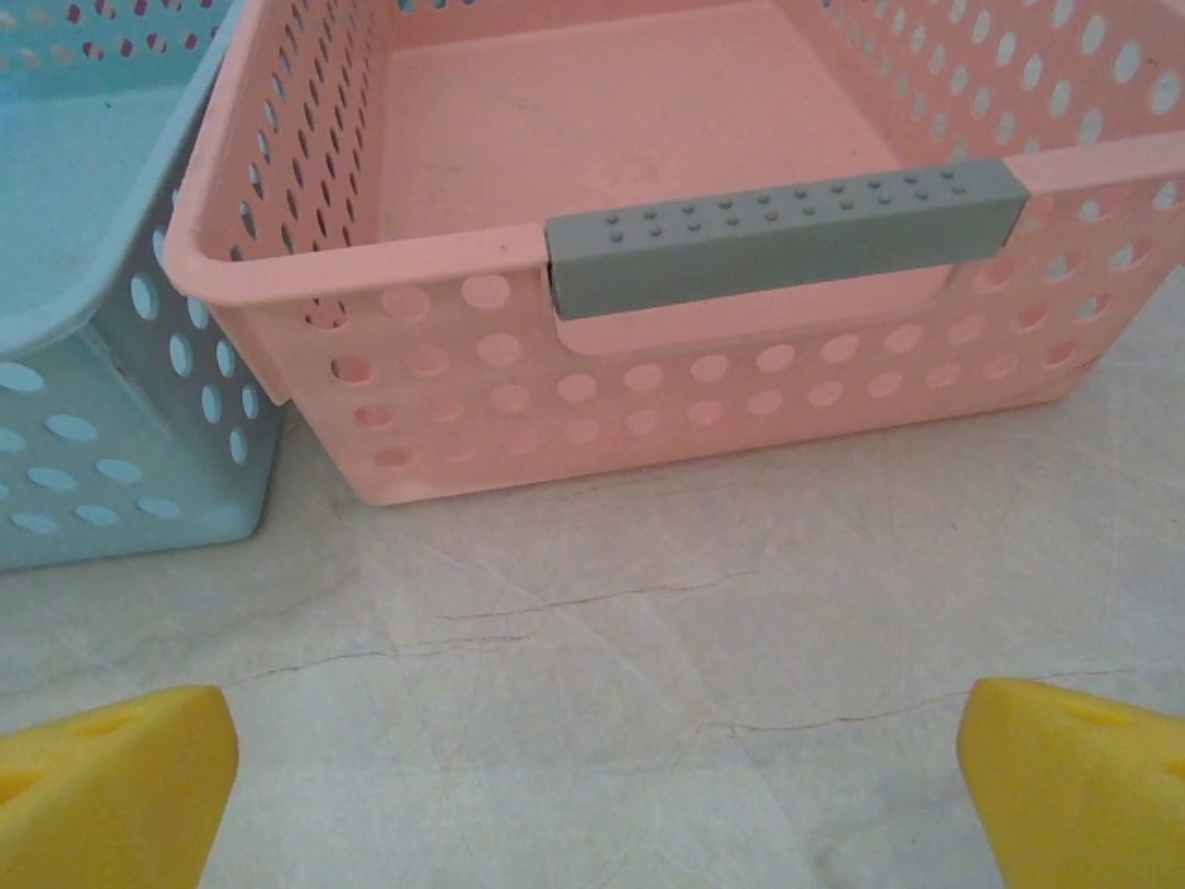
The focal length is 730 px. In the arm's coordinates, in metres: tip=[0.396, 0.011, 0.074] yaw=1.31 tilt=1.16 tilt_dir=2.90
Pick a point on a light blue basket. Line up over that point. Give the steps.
Light blue basket: at (137, 426)
Spot straight below the gripper: (615, 833)
Offset right in the image ≈ -0.090 m
Offset up in the image ≈ 0.063 m
Image right, in the arm's axes = (cos(yaw), sin(yaw)) = (cos(1.31), sin(1.31)) = (0.258, 0.966)
Image up, in the arm's axes = (-sin(yaw), cos(yaw)) = (-0.966, 0.258)
Move = offset right × image right + offset up × image up = -0.090 × (0.258, 0.966) + 0.063 × (-0.966, 0.258) = (-0.084, -0.071) m
New position = tip + move = (0.396, 0.011) + (-0.084, -0.071) = (0.312, -0.060) m
Length of the move = √((-0.084)² + (-0.071)²) = 0.110 m
Lined up already (within 0.02 m)? 0.110 ≥ 0.02, so no
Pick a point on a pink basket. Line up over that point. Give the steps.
Pink basket: at (389, 156)
Spot straight below the gripper: (615, 833)
Offset right in the image ≈ -0.082 m
Offset up in the image ≈ 0.245 m
Image right, in the arm's axes = (cos(yaw), sin(yaw)) = (cos(1.31), sin(1.31)) = (0.258, 0.966)
Image up, in the arm's axes = (-sin(yaw), cos(yaw)) = (-0.966, 0.258)
Move = offset right × image right + offset up × image up = -0.082 × (0.258, 0.966) + 0.245 × (-0.966, 0.258) = (-0.258, -0.016) m
New position = tip + move = (0.396, 0.011) + (-0.258, -0.016) = (0.138, -0.005) m
Length of the move = √((-0.258)² + (-0.016)²) = 0.258 m
Lined up already (within 0.02 m)? 0.258 ≥ 0.02, so no
